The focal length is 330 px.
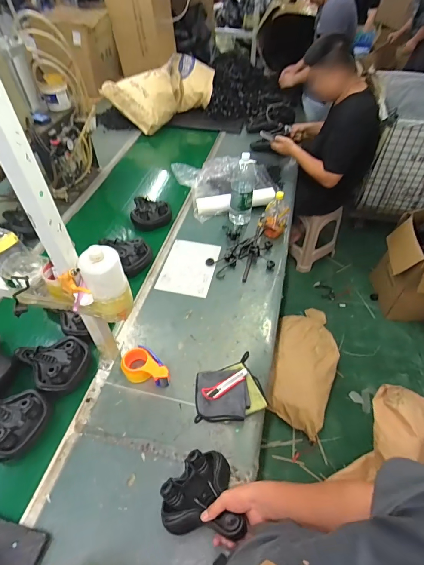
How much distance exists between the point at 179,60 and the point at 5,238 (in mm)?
2032

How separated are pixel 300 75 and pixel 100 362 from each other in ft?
7.627

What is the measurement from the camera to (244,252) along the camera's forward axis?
136.3 cm

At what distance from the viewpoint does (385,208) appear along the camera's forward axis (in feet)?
8.403

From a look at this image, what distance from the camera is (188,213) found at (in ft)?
5.226

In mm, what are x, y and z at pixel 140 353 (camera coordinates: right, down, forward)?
(-224, 223, 1034)

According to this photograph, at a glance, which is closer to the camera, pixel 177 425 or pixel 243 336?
pixel 177 425

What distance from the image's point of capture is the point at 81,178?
1658 millimetres

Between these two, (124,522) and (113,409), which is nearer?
(124,522)

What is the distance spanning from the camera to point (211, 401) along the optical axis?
0.961m

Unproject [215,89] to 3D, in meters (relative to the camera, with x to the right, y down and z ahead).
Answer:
(0.022, -1.337, 2.272)

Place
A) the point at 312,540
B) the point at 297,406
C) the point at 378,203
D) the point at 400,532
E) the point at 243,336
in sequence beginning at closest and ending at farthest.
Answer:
the point at 400,532
the point at 312,540
the point at 243,336
the point at 297,406
the point at 378,203

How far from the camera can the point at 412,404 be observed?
1342 mm

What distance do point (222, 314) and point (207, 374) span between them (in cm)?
26.1

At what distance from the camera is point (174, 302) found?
4.064 ft

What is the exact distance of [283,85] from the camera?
2.371 metres

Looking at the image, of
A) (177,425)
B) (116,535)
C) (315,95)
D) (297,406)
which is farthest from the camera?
(315,95)

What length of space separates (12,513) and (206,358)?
62.6 cm

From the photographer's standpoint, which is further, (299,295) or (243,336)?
(299,295)

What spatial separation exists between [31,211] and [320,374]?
1467 millimetres

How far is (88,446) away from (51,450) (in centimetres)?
10.5

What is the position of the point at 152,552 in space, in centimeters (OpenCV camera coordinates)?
(-13.7, 61.7, 74.8)

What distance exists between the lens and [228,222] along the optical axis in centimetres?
155.4
